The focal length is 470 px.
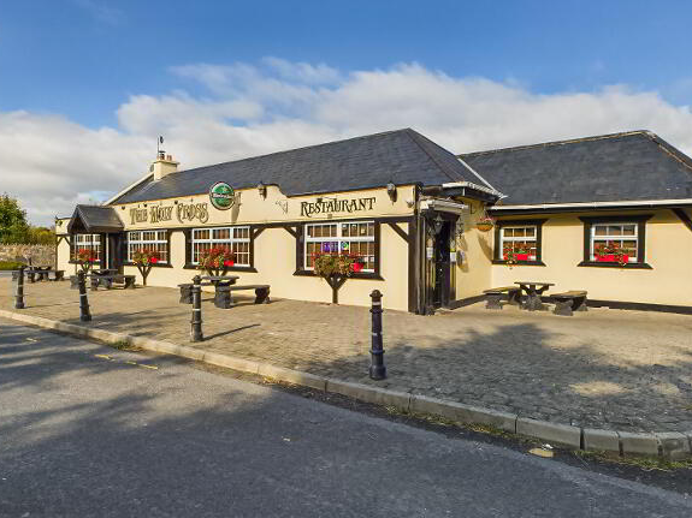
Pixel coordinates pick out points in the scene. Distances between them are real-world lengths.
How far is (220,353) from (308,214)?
311 inches

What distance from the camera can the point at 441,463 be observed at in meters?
3.79

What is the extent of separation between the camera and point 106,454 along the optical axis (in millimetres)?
3749

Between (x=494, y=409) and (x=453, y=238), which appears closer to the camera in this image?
(x=494, y=409)

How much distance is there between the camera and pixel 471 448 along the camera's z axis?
162 inches

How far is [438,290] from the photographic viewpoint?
13.2m

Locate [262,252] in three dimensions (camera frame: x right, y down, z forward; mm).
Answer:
(-2833, -193, 15909)

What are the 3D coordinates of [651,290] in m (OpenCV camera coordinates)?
(8.57, 0.89, 13.25)

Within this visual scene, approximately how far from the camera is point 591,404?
496 cm

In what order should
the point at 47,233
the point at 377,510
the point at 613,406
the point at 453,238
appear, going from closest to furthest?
the point at 377,510, the point at 613,406, the point at 453,238, the point at 47,233

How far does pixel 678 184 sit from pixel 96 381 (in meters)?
14.6

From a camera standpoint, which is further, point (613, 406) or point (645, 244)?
point (645, 244)

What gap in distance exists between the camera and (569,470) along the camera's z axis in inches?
147

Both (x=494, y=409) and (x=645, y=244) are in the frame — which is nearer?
(x=494, y=409)

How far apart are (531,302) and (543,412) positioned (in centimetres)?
890

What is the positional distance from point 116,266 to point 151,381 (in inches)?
687

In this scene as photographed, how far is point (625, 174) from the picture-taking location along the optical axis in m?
14.2

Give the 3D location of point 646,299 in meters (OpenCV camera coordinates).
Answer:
(8.47, 1.16, 13.29)

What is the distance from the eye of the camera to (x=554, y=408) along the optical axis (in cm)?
484

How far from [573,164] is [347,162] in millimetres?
7491

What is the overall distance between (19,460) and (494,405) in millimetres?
4307

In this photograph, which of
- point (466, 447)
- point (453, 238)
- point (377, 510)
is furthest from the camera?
point (453, 238)

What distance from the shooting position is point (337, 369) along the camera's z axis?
20.8 feet
